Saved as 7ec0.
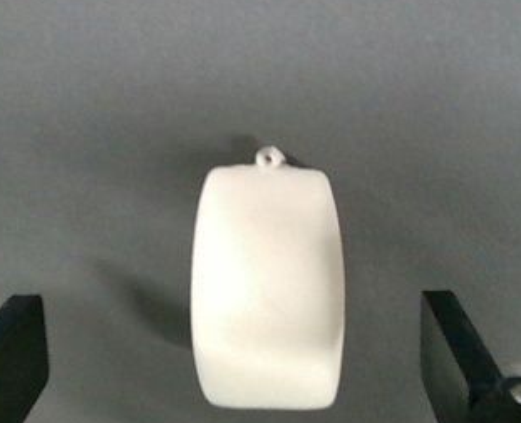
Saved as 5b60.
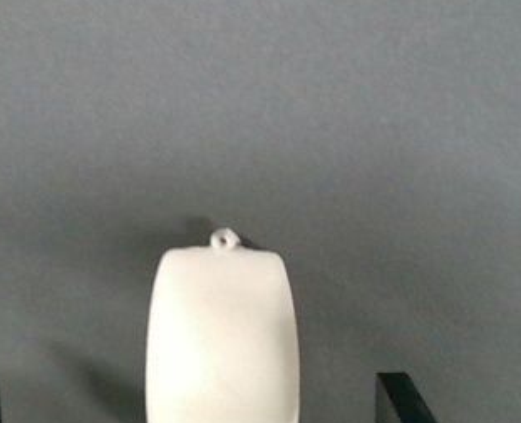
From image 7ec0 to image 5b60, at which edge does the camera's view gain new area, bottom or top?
top
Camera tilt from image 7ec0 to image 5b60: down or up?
up
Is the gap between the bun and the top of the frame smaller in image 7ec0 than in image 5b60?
yes
